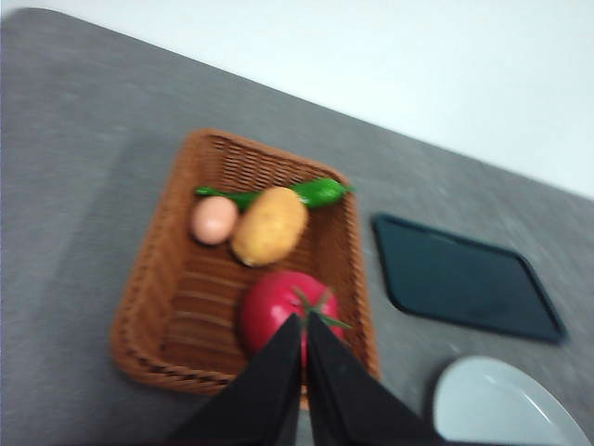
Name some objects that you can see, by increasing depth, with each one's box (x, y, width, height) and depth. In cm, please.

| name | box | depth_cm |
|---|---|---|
| red tomato | [239, 271, 104, 94] | 32.0 |
| brown tray | [111, 129, 268, 265] | 34.8 |
| yellow potato | [231, 187, 77, 80] | 38.6 |
| brown egg | [190, 196, 49, 49] | 39.6 |
| white plate | [433, 356, 158, 90] | 43.0 |
| green chili pepper | [194, 177, 161, 34] | 47.0 |

